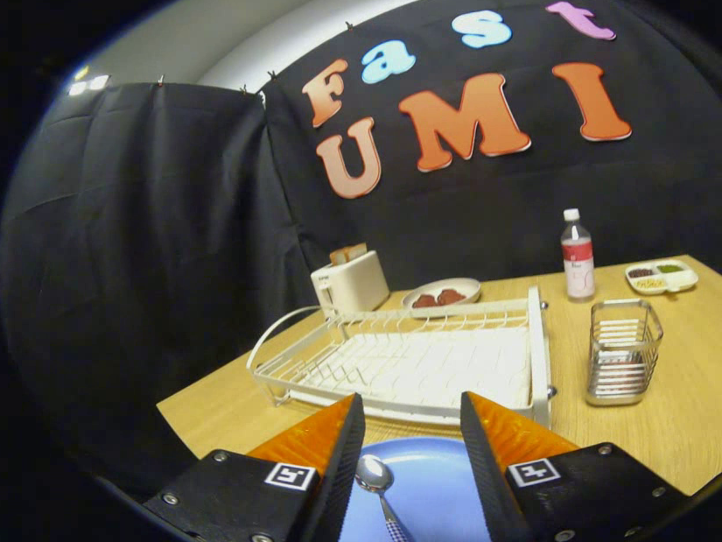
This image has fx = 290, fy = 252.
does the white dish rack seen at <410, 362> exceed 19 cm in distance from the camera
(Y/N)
Y
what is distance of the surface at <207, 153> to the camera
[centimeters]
around 95 cm
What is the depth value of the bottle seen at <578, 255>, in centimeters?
around 38 cm
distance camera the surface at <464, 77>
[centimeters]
around 62 cm
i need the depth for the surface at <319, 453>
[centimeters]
around 9 cm
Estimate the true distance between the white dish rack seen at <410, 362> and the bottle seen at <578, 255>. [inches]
around 14 in
